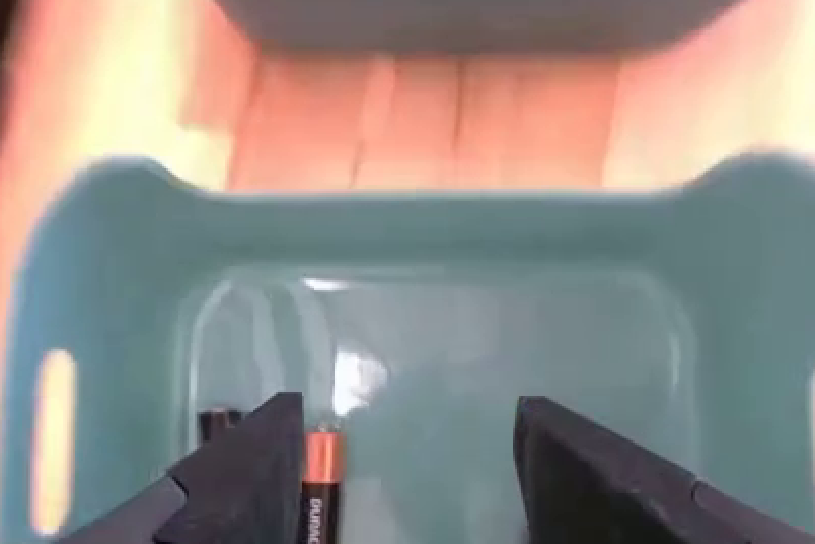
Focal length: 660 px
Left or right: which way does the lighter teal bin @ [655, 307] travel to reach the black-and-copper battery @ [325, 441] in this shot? left
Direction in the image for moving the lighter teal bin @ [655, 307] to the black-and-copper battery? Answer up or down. down
